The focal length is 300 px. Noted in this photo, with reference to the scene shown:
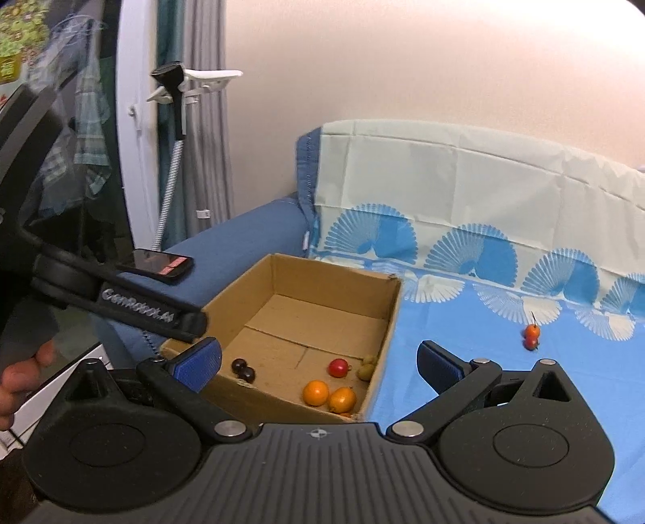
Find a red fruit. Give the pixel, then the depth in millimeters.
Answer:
(339, 368), 455 millimeters

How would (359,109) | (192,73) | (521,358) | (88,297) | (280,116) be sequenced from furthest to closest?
1. (280,116)
2. (359,109)
3. (192,73)
4. (521,358)
5. (88,297)

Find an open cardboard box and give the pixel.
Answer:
(387, 323)

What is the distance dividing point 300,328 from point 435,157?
55.6 cm

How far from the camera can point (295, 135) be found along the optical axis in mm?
1021

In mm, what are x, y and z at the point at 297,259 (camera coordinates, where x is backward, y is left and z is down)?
(-618, 46, -22)

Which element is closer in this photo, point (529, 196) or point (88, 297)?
point (88, 297)

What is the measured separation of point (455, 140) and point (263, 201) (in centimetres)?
77.7

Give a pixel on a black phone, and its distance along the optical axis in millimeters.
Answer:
[157,267], 479 millimeters

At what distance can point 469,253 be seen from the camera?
742 millimetres

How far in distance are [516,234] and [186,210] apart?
1050 mm

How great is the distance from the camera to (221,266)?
1.851 ft

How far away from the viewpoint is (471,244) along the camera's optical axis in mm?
733

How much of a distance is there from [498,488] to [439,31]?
105.7 centimetres

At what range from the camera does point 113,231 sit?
54.12 inches

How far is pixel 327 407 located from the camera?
0.40 m

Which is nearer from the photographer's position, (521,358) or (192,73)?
(521,358)

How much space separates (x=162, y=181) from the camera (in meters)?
0.96

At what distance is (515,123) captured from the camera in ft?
2.26

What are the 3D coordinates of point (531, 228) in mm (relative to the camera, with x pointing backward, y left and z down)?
(-658, -564, -111)
